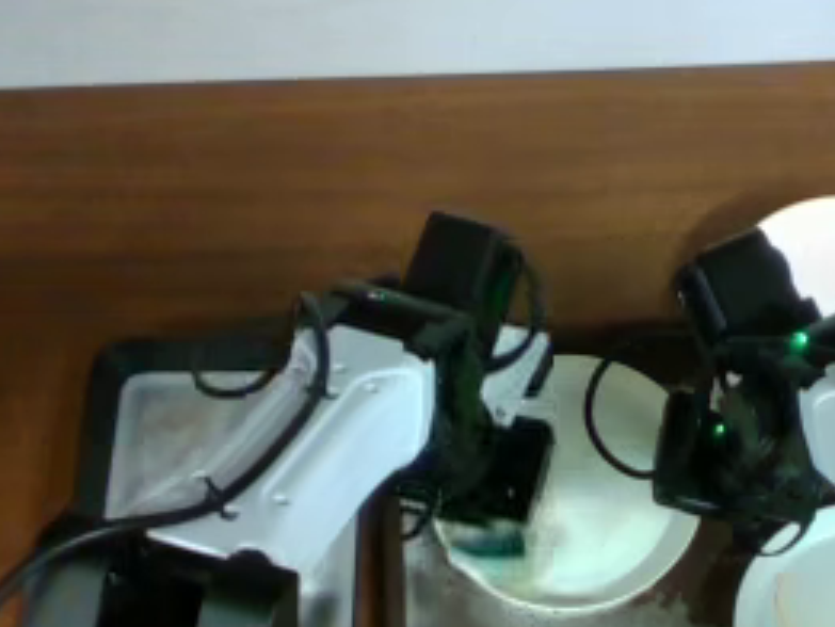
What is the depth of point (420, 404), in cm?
66.4
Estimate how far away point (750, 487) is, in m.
0.838
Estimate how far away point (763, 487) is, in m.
0.833
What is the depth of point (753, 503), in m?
0.866
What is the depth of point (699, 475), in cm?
86.6
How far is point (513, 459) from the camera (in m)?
0.856
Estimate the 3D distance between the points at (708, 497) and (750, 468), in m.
0.054
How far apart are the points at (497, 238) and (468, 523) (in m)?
0.177
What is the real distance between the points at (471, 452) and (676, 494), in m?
0.130
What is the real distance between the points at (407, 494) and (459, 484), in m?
0.046
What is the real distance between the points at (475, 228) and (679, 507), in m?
0.214
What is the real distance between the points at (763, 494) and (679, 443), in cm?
6.1
